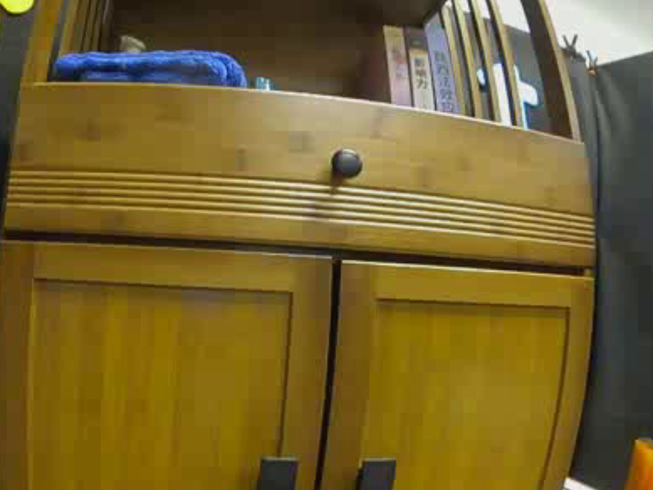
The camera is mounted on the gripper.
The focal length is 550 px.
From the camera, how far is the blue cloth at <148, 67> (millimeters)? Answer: 489
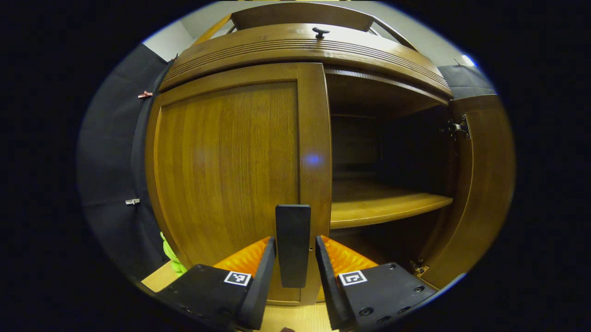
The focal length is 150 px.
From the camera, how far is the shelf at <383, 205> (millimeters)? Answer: 203
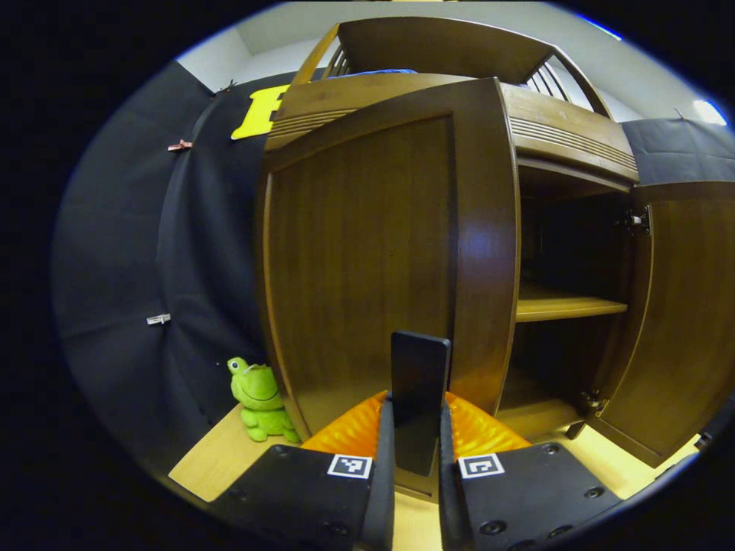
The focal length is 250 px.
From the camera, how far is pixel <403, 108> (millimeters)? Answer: 138
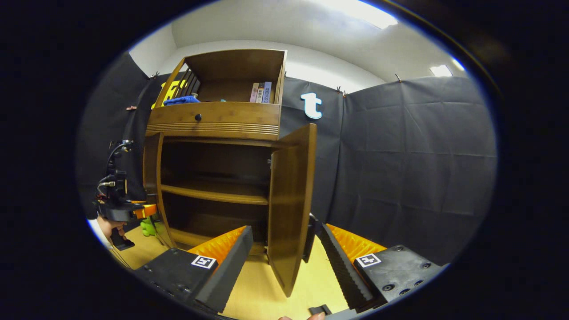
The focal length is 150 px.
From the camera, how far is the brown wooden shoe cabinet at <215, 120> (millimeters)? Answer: 425
